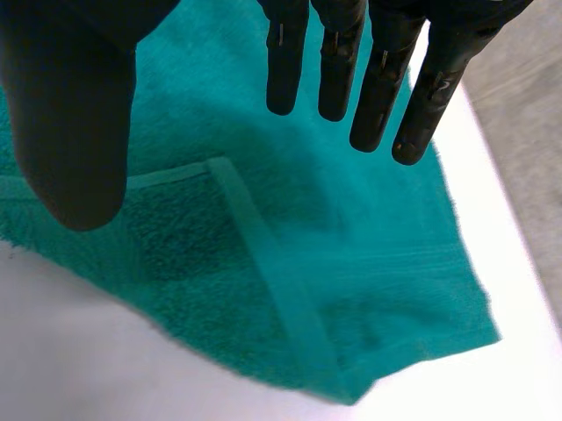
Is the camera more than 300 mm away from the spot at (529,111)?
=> Yes
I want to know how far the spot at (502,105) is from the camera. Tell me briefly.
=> Approximately 575 mm.
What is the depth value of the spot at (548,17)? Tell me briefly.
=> 531 mm or so.
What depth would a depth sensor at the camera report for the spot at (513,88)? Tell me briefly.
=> Depth: 563 mm.
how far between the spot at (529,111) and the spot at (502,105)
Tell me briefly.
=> Around 41 mm.
